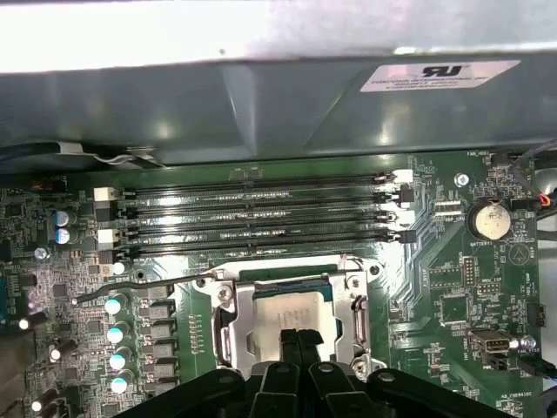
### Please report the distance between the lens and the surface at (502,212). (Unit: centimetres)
18.6

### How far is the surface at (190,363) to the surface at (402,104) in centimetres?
16.4

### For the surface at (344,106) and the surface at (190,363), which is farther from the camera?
surface at (190,363)

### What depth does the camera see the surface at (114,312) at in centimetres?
17.5

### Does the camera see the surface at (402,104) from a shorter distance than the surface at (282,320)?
yes

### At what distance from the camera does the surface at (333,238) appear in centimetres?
18.6

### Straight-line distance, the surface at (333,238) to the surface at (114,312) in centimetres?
12.0

